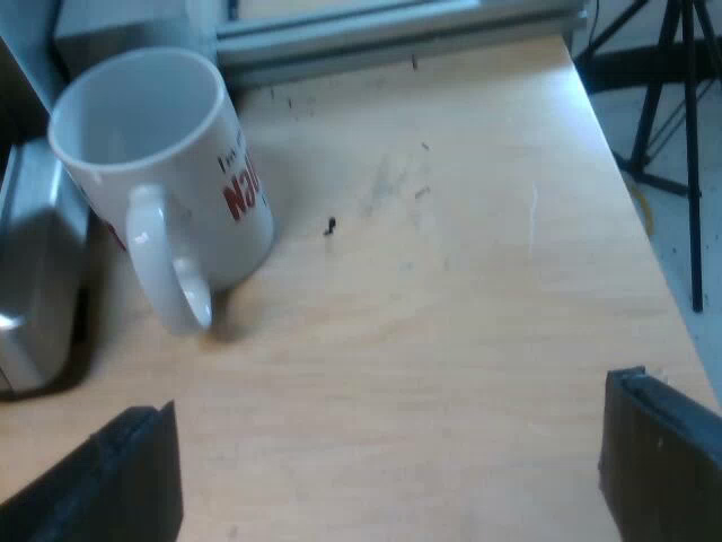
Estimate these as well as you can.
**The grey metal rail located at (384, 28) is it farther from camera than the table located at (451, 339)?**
yep

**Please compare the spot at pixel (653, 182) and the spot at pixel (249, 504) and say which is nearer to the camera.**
the spot at pixel (249, 504)

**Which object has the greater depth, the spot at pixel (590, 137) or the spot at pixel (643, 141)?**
the spot at pixel (643, 141)

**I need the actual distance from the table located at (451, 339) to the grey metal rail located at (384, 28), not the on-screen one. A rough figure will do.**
about 220mm

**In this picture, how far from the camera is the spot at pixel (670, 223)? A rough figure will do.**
about 1305mm

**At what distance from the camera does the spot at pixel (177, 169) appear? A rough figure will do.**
about 300mm

